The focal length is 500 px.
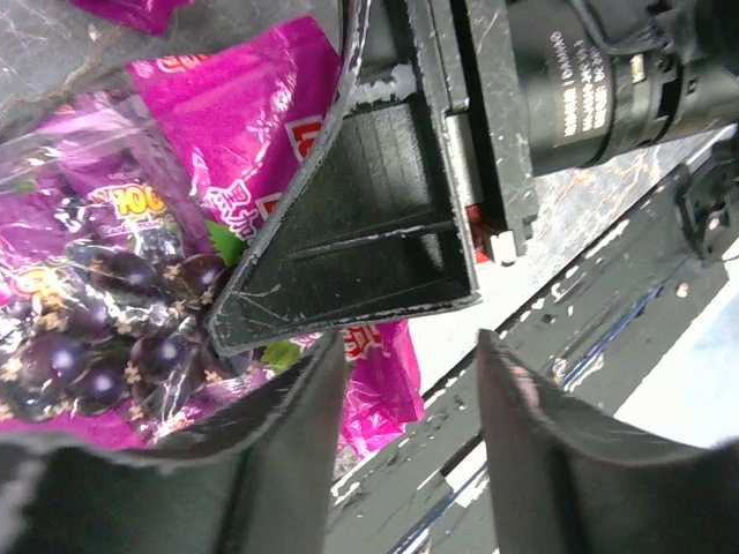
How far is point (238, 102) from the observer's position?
0.144 meters

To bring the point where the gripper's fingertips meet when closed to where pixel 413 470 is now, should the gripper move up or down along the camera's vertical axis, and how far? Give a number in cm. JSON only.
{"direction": "down", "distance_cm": 8.6}

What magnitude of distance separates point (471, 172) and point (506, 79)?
0.087 ft

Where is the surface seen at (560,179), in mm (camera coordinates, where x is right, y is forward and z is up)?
(117, 296, 60)

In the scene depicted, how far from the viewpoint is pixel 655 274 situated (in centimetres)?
34.1

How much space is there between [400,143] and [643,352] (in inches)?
11.66

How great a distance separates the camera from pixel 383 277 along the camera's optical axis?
0.144m

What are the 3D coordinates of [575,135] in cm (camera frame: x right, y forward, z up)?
(6.2, 14.6, 4.3)

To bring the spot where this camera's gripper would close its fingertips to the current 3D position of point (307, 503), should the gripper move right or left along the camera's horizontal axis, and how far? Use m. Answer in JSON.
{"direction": "left", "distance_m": 0.024}

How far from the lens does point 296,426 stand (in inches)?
3.47

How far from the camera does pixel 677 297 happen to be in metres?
0.354

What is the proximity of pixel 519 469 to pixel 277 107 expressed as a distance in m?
0.114

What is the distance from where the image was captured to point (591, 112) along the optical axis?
142 mm

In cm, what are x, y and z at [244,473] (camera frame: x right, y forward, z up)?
(-1.5, 6.2, -2.4)

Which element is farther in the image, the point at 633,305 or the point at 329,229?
the point at 633,305

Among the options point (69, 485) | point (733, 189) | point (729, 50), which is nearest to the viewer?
point (69, 485)

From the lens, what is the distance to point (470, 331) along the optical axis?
278 mm

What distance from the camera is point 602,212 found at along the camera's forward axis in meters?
0.314

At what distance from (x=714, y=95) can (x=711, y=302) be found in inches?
11.61

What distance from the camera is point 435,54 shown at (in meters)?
0.122

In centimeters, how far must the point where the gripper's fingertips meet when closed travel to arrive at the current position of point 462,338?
13.5

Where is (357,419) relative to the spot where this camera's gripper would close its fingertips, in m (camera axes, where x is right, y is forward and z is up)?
(-0.016, 0.024, -0.030)

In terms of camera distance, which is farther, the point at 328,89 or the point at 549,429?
the point at 328,89

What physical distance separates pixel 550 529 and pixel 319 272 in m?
0.095

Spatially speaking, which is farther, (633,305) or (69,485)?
(633,305)

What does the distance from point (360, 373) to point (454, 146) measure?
7.9cm

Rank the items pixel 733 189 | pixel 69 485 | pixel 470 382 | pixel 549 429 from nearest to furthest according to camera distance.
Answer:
pixel 69 485
pixel 549 429
pixel 470 382
pixel 733 189
